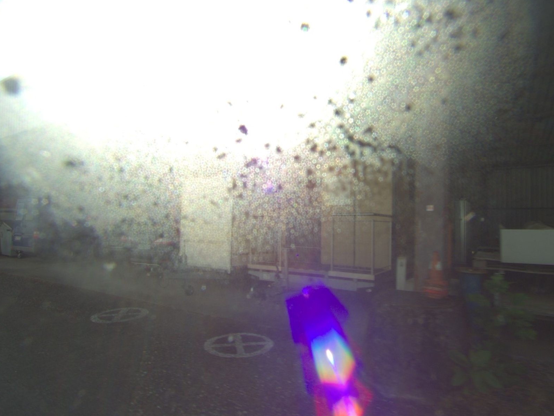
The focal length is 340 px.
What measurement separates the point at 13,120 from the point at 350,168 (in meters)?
10.1

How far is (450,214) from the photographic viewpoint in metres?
3.96

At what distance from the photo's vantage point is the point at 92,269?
10.3 metres

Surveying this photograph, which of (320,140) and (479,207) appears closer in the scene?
(320,140)

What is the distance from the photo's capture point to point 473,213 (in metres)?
15.8

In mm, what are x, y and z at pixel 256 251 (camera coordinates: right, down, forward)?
(-378, 803, 6530)

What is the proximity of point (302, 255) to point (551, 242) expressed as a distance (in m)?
4.30

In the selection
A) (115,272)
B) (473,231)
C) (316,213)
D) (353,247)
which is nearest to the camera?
(353,247)

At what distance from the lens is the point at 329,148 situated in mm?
6839

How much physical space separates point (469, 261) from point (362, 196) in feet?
33.0

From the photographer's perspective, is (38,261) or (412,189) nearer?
(412,189)

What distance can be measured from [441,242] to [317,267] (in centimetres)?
272

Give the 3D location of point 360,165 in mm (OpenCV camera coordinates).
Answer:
(1567, -760, 6441)

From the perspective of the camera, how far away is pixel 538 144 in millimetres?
12454

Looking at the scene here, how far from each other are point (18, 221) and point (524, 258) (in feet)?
48.5

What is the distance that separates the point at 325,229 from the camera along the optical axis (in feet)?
22.2

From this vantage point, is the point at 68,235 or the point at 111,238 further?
the point at 68,235

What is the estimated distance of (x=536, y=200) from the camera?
48.4ft

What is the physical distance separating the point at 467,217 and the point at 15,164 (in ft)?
89.4

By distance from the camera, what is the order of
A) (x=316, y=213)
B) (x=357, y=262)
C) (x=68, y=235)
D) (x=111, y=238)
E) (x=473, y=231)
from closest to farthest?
(x=357, y=262) → (x=316, y=213) → (x=111, y=238) → (x=68, y=235) → (x=473, y=231)

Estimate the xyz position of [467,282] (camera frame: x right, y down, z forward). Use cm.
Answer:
(497, 187, 886)

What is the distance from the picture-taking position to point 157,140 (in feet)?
51.7

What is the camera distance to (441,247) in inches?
148
